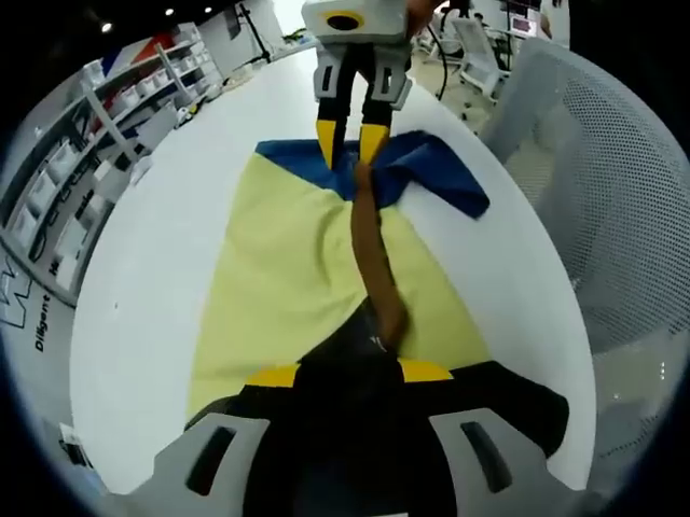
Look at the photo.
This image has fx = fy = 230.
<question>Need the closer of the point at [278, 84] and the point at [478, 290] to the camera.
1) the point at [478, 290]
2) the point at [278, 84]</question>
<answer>1) the point at [478, 290]</answer>
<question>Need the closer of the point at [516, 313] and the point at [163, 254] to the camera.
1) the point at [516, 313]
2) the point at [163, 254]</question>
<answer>1) the point at [516, 313]</answer>
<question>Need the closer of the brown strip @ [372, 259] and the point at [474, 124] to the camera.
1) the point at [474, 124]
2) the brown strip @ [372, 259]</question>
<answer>2) the brown strip @ [372, 259]</answer>
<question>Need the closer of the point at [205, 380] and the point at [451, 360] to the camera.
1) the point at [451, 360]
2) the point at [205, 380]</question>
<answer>1) the point at [451, 360]</answer>
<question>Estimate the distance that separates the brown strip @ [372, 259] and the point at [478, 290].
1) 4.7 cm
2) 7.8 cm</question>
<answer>2) 7.8 cm</answer>
